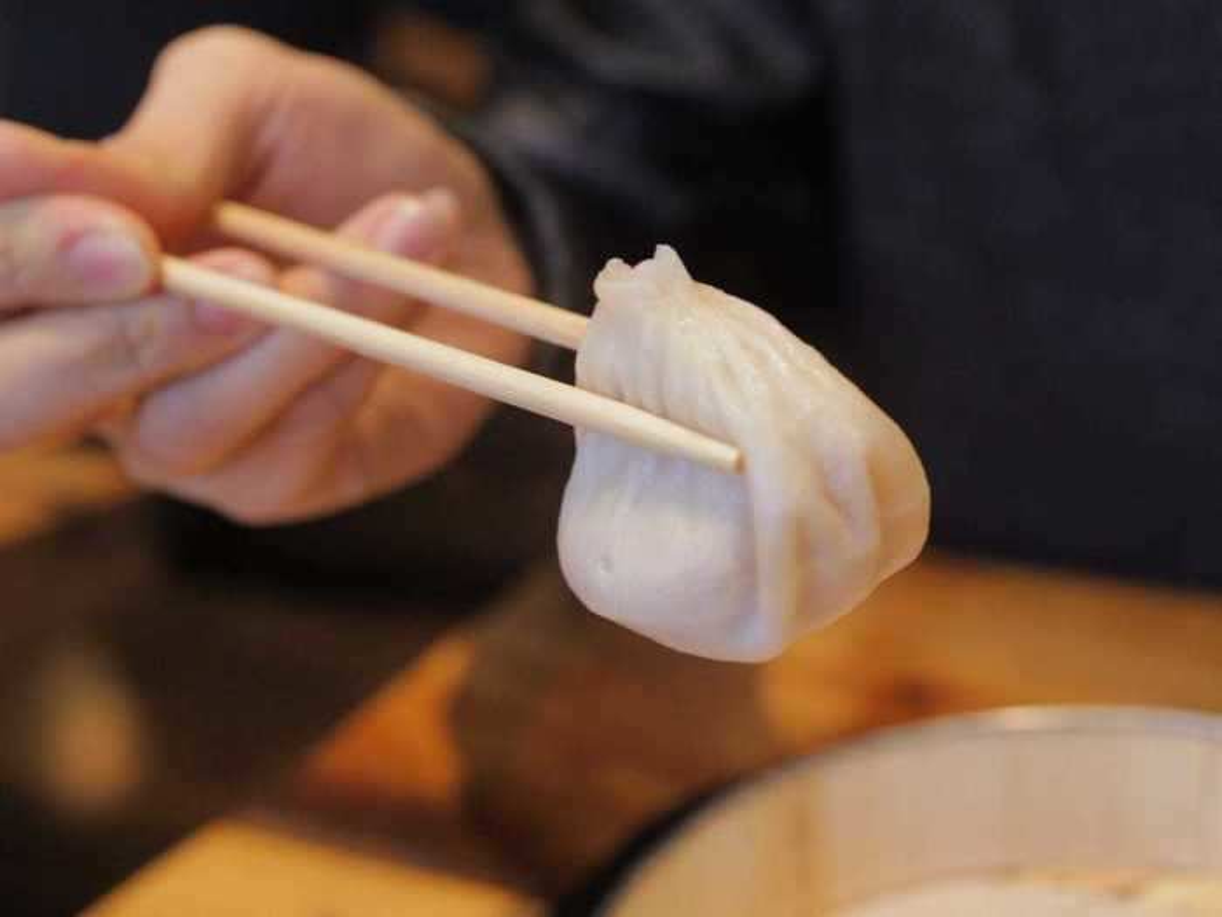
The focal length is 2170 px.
What gripper opening do I need for the dumpling at 713,519? Reply in plain English. -> 47 millimetres or so.
Estimate depth: the pair of chopsticks at 430,350. Reply in plain English. -> 304 millimetres, roughly.
